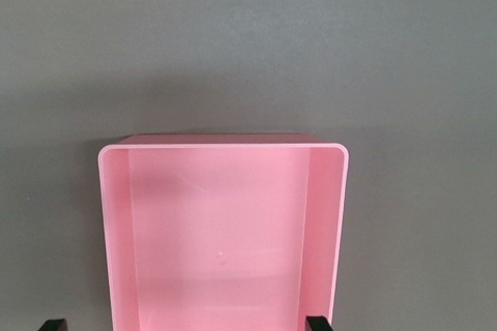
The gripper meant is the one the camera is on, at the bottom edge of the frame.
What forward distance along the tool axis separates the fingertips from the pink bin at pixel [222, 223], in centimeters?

Something like 34.2 centimeters.

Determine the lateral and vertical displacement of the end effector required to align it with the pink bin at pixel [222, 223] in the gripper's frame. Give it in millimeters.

It's 25 millimeters right and 38 millimeters down in the gripper's frame.

